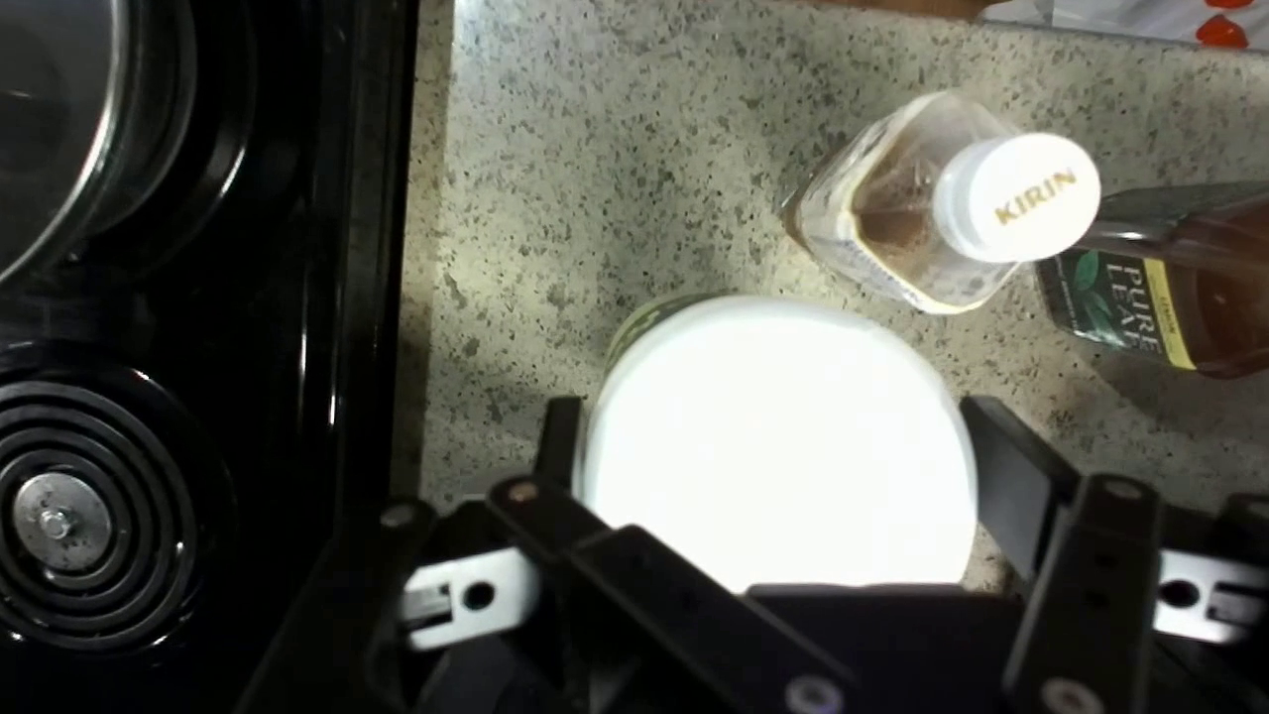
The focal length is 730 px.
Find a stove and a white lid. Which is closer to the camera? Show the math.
Stove: at (204, 115), depth ≈ 33.8 cm
White lid: at (1019, 181), depth ≈ 16.8 cm
Depths: 16.8 < 33.8
Answer: white lid
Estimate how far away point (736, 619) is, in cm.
8.2
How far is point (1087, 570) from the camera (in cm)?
9.1
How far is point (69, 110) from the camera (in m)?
0.33
